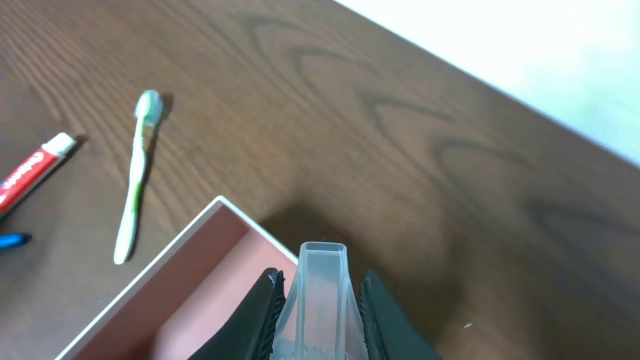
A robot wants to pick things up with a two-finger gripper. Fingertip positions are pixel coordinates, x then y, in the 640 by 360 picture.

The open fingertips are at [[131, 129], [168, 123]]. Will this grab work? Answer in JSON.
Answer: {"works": true}

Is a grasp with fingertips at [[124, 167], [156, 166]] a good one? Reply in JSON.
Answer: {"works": true}

